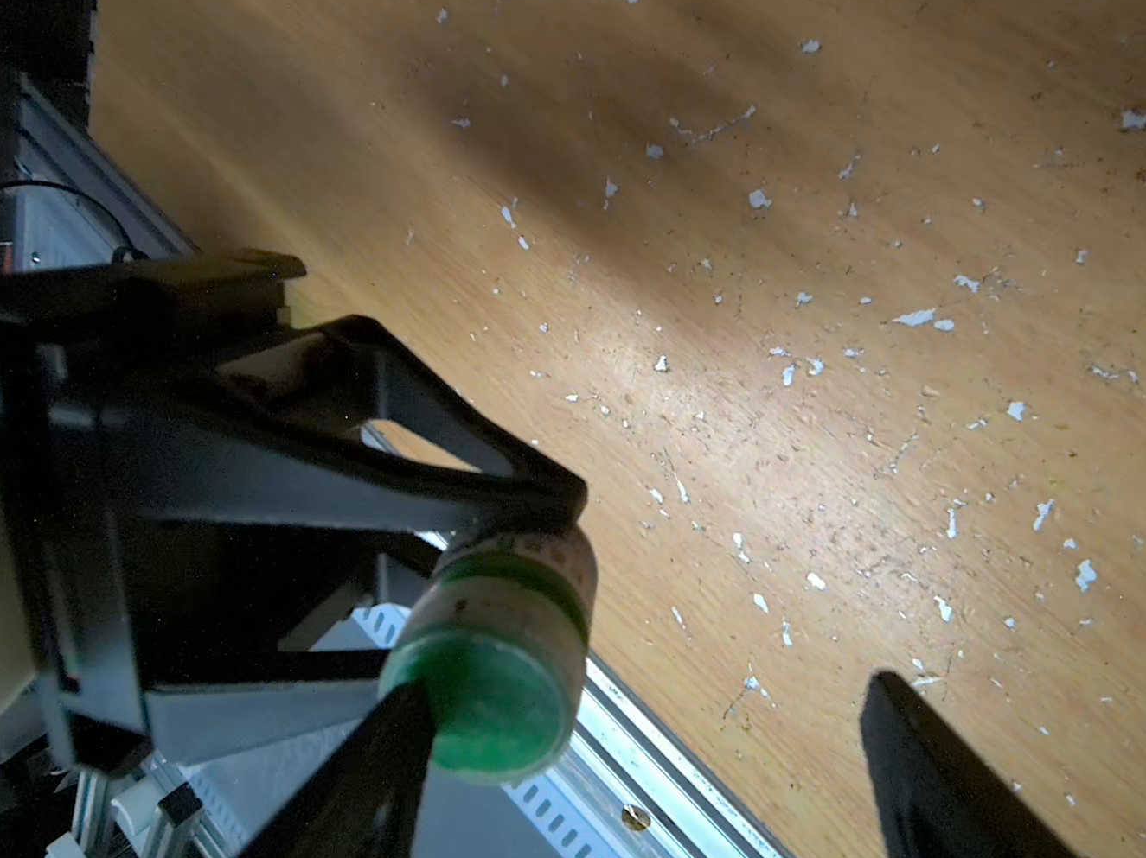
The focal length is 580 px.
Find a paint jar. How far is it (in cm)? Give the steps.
Pixel: (492, 639)
Opposite edges: (399, 639), (585, 662)
Span in pixels = sqrt((585 - 399)**2 + (662 - 639)**2) = 187 px
True span ~ 3.0 cm
Depth = focal length * true span / span in pixels = 580 * 3.0 / 187 = 9.3 cm
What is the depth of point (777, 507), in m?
0.255
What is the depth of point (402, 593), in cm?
15.6
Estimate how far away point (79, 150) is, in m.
0.441
